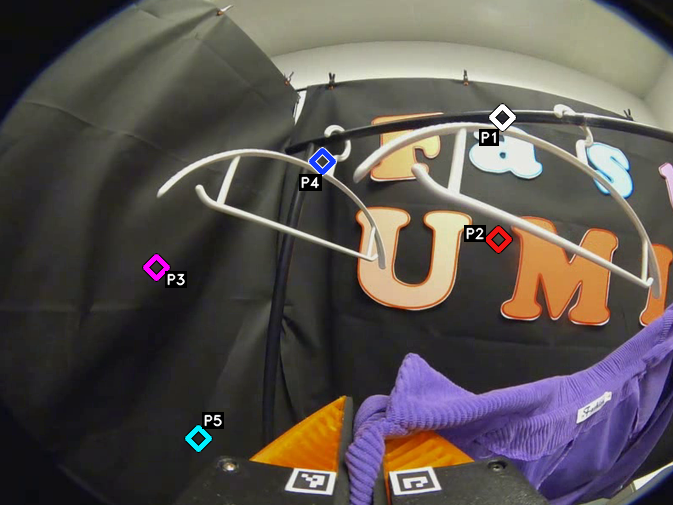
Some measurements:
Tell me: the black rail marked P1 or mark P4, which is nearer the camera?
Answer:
the black rail marked P1
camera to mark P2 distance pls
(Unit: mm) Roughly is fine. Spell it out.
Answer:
six hundred forty-four millimetres
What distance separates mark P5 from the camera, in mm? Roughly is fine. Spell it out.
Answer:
five hundred nine millimetres
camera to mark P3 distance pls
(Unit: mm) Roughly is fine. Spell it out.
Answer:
five hundred six millimetres
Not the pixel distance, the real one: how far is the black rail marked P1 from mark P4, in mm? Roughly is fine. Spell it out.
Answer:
seven hundred fifty-one millimetres
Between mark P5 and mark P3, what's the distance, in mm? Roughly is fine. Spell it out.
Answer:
five hundred thirty-two millimetres
